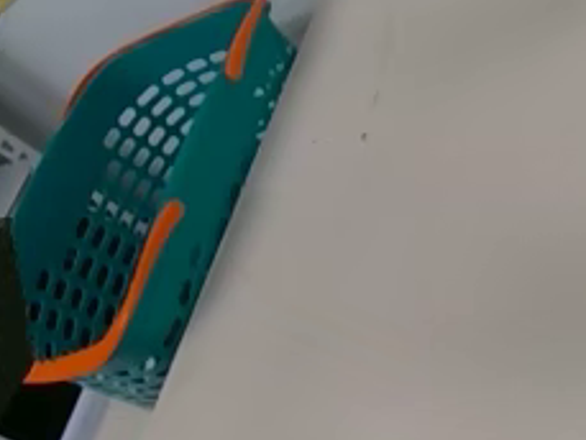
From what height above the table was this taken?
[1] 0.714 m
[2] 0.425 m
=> 2
